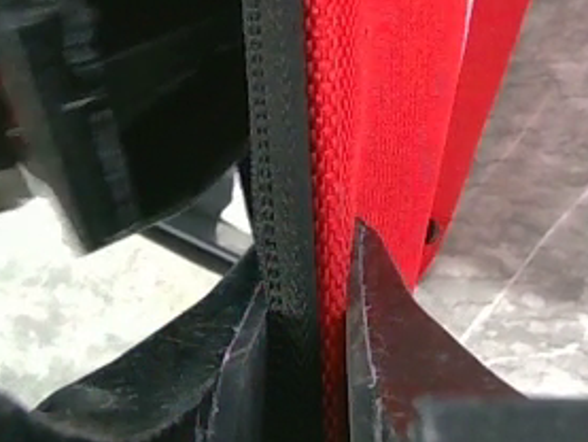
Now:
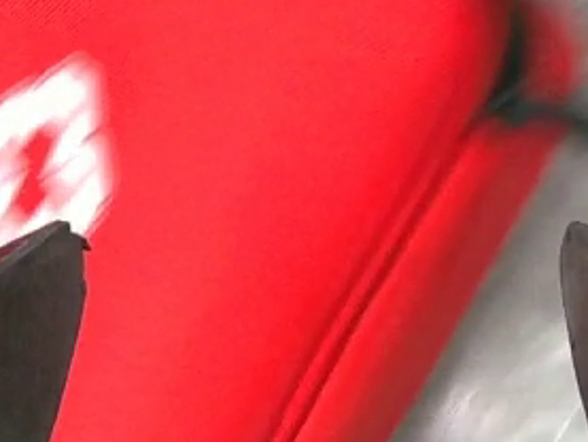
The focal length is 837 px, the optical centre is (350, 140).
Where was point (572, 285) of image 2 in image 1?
on the gripper
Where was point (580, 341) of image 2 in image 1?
on the gripper
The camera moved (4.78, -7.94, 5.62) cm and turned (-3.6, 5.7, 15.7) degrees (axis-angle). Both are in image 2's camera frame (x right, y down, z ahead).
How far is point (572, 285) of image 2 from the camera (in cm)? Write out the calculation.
Match in image 1: it moves with the camera, so can't triangulate
Estimated depth ≈ 14.2 cm
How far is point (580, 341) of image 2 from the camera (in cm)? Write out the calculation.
Match in image 1: it moves with the camera, so can't triangulate
Estimated depth ≈ 13.7 cm
